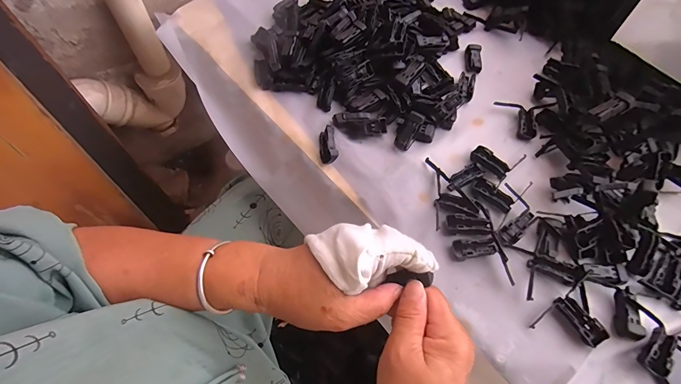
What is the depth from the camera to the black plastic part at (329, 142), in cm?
42.4
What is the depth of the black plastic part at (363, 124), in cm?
44.0
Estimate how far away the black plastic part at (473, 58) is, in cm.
50.9
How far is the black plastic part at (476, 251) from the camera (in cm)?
37.3
